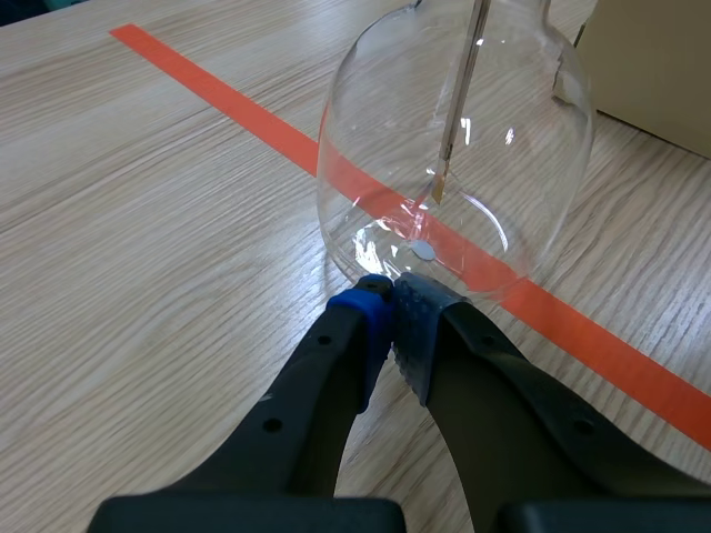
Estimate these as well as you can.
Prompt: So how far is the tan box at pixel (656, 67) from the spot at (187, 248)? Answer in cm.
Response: roughly 25.5 cm

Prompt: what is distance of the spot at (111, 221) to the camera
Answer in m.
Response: 0.203 m, roughly.

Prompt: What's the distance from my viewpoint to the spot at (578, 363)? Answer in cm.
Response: It's 16.3 cm away.

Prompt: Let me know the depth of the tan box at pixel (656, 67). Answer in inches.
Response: Roughly 9.0 in from the viewpoint.

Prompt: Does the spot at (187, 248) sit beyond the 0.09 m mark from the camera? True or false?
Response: true

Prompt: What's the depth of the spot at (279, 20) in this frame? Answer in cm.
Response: The depth is 32.6 cm.

